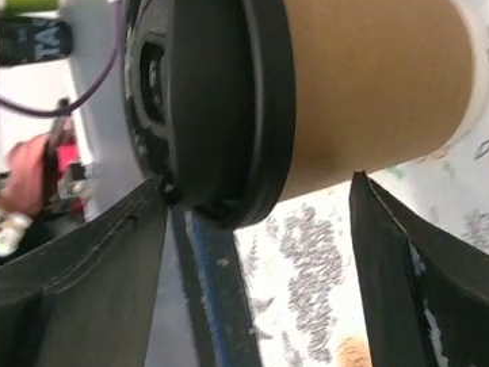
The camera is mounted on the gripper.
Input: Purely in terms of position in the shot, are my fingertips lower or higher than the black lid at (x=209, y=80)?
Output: Lower.
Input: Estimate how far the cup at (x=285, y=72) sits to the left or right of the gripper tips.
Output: Right by 6 millimeters.
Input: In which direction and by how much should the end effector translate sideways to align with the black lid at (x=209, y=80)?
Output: Left by 11 millimeters.
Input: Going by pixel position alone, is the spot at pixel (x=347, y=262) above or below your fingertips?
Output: Below.
